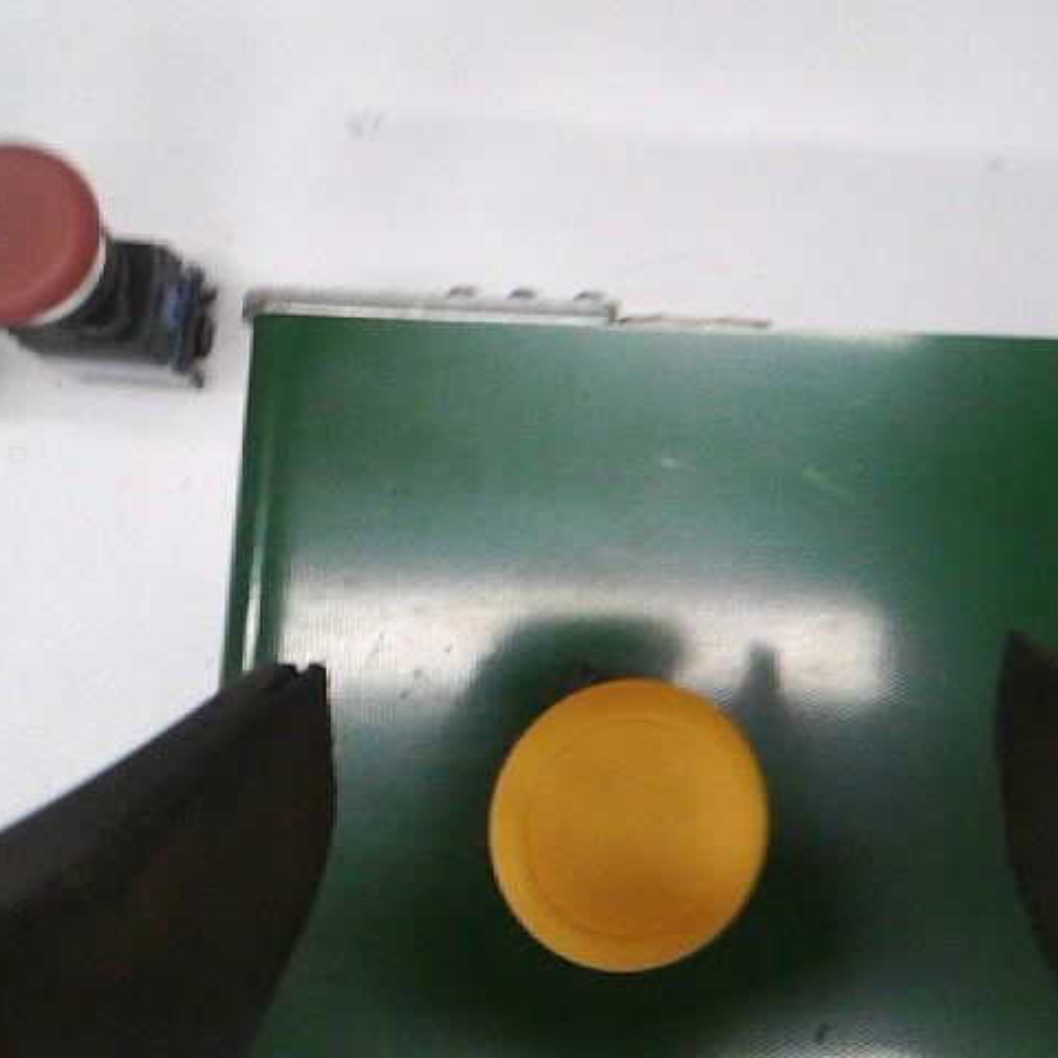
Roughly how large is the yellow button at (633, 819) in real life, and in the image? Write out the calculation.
True span ≈ 3.8 cm
Edge pixels: (526, 927), (730, 723)
Span in the image = √((730 − 526)² + (927 − 723)²) = 288 px
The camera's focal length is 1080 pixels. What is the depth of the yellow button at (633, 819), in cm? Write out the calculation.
Depth = focal length × true span ÷ span in the image = 1080 × 3.8 ÷ 288 = 14.2 cm
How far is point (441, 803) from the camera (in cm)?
21.7
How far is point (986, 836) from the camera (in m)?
0.22
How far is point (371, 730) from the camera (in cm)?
21.9
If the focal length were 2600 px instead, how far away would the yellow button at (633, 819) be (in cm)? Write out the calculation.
Depth = focal length × true span ÷ span in the image = 2600 × 3.8 ÷ 288 = 34.3 cm
